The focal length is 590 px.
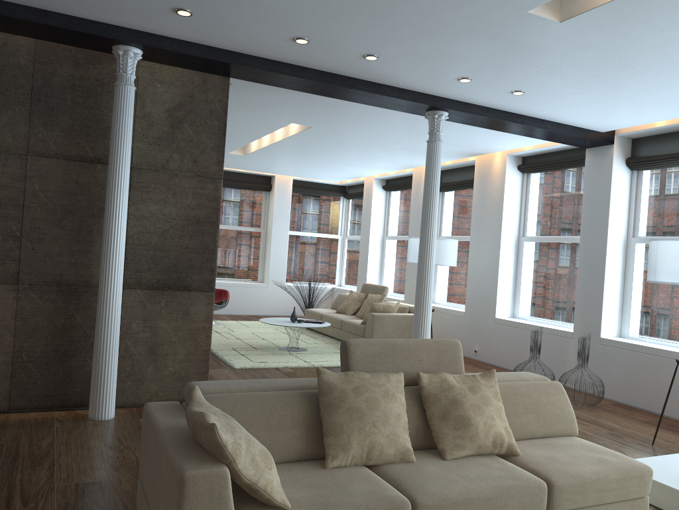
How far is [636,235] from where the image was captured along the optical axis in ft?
22.4

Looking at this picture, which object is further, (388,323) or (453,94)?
(388,323)

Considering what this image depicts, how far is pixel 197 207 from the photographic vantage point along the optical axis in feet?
16.8

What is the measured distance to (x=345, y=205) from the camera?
44.8 ft

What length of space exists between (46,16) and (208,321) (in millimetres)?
2663

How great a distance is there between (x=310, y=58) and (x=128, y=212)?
1971 mm

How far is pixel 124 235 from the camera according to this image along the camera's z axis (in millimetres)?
4624

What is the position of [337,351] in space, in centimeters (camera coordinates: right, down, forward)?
(-2, 139, 844)

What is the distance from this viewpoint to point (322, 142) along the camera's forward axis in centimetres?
844

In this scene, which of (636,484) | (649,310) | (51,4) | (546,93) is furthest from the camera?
(649,310)

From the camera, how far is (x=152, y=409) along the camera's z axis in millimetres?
2870

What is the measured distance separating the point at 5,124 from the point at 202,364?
248 centimetres

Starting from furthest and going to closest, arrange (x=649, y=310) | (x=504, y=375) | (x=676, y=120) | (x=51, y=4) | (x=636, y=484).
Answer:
(x=649, y=310) > (x=676, y=120) > (x=51, y=4) > (x=504, y=375) > (x=636, y=484)

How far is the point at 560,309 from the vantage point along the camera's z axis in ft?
25.3

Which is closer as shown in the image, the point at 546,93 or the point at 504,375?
the point at 504,375

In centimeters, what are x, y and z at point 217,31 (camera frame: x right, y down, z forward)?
(-91, -166, 438)

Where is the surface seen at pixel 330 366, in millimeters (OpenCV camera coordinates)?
(-112, 1396, 7348)

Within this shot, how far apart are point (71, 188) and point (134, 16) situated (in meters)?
1.43

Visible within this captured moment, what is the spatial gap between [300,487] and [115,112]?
3326mm

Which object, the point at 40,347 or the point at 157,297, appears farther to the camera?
the point at 157,297

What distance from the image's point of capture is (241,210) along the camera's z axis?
12.6 m

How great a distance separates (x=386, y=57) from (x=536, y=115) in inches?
86.8

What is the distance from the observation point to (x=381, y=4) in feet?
12.2
